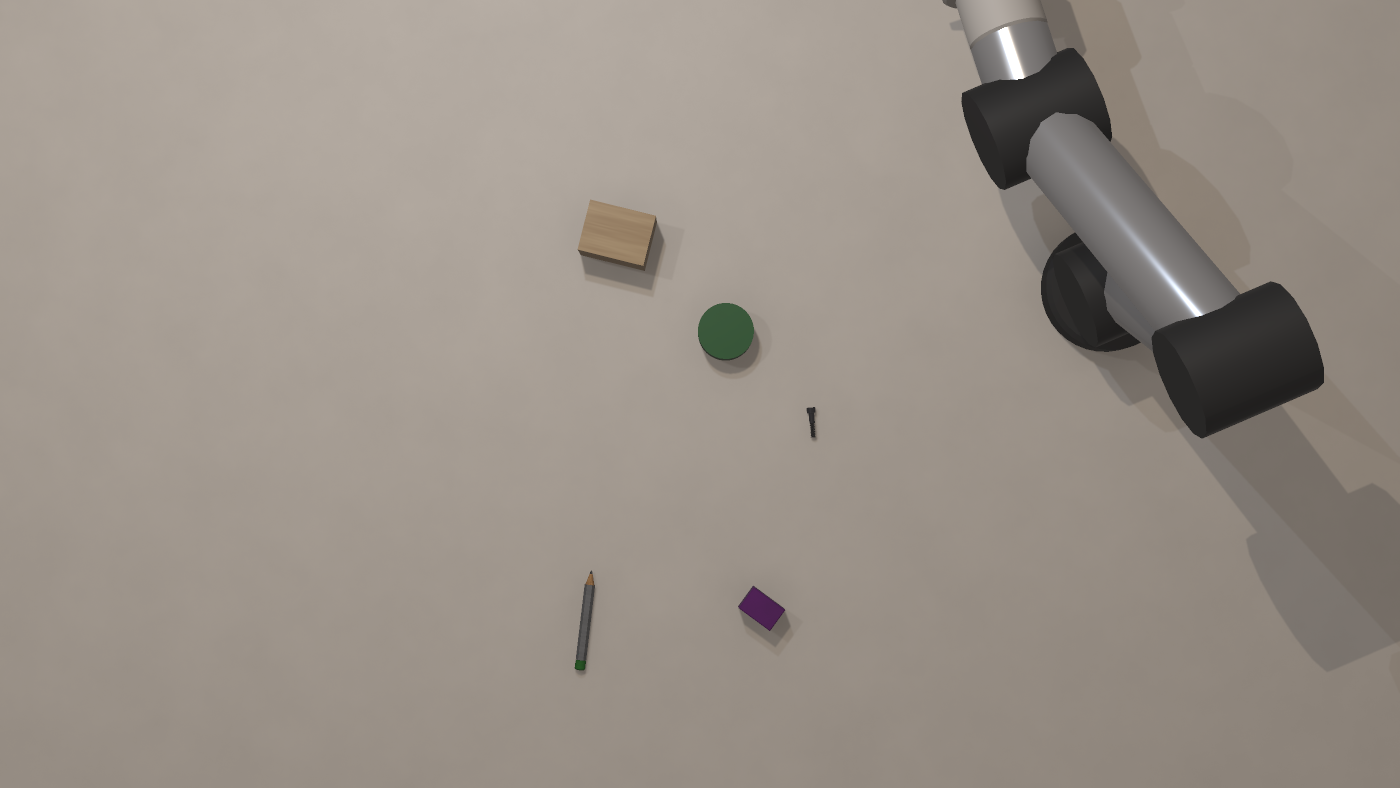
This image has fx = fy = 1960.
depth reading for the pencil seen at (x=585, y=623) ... 1.70 m.
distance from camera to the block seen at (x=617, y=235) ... 1.68 m.
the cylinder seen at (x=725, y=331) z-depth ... 1.69 m.
